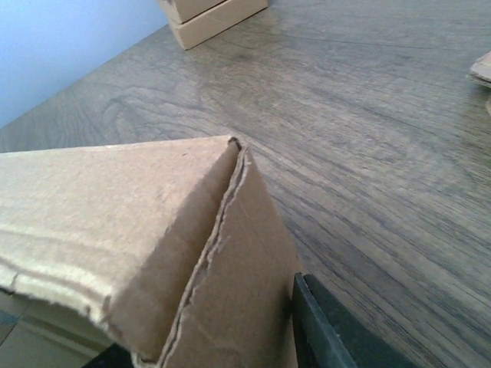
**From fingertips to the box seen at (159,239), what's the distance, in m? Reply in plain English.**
Estimated at 0.052 meters.

